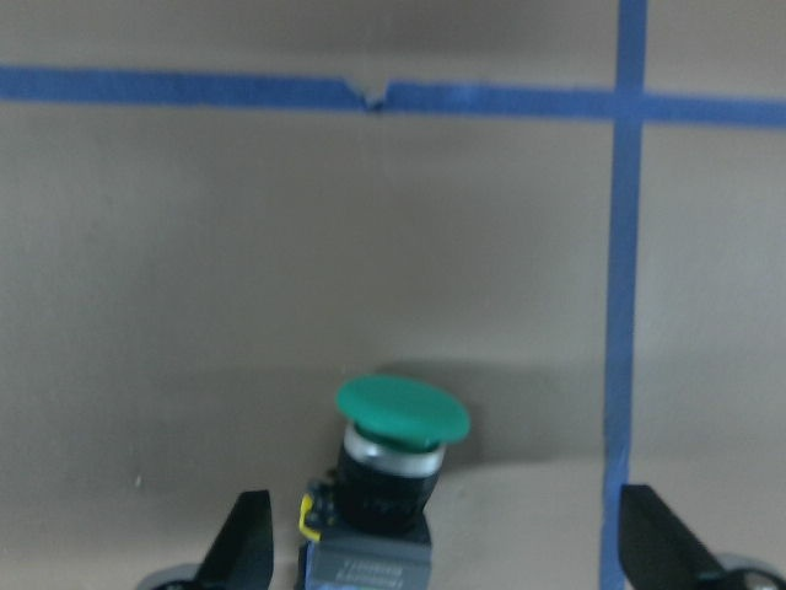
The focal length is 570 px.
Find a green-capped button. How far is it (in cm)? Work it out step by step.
Pixel: (405, 412)
Opposite edges: (339, 391), (467, 432)
Span in the image = sqrt((467 - 339)^2 + (432 - 391)^2) = 134 px
Actual span ≈ 4.4 cm
Distance = focal length * actual span / span in the image = 570 * 4.4 / 134 = 18.7 cm
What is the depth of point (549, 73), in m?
0.185
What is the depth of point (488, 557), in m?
0.199
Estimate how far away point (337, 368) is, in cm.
18.5
